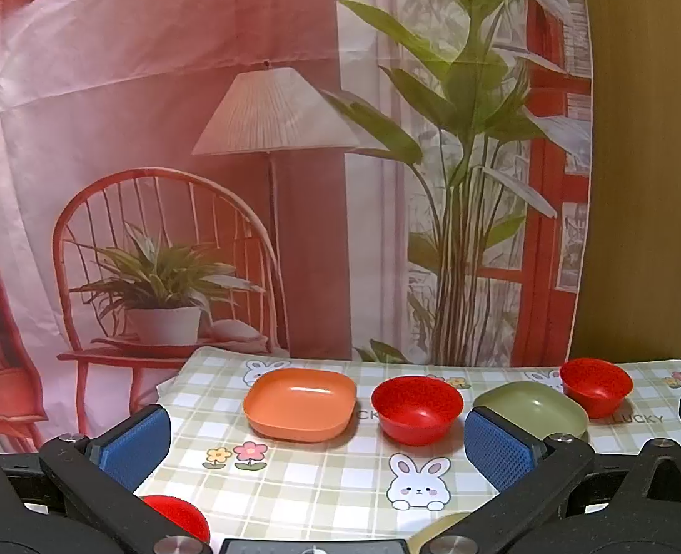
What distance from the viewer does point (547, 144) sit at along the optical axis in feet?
2.041

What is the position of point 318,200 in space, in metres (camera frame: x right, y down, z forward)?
(-0.032, -0.112, 0.682)

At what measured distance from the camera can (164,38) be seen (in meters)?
0.559

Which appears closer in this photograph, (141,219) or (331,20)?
(331,20)

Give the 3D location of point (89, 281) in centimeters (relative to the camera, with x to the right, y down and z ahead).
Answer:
(-43.2, 0.5, 73.1)

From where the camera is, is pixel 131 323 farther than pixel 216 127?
Yes

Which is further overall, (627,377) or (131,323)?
(131,323)

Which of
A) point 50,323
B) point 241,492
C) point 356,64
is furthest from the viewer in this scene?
point 50,323

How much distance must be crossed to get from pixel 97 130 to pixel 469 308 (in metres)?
0.645

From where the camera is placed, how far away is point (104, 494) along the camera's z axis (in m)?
0.068

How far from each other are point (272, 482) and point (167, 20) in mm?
614

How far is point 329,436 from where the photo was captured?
555 mm

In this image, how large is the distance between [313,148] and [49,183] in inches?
16.85

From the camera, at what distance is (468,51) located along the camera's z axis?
1.879ft

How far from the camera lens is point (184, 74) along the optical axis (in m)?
0.586

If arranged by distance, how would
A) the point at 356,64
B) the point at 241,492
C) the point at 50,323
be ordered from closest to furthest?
the point at 241,492 → the point at 356,64 → the point at 50,323

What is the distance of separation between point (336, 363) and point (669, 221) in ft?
2.012

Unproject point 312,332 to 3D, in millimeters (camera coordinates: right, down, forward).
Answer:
(-47, 95, 800)

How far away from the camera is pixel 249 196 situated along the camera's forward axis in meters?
0.679

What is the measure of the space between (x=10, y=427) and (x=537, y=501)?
44.08 inches

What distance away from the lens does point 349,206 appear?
2.248ft

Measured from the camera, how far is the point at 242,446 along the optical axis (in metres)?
0.555

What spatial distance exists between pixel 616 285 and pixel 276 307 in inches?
22.69
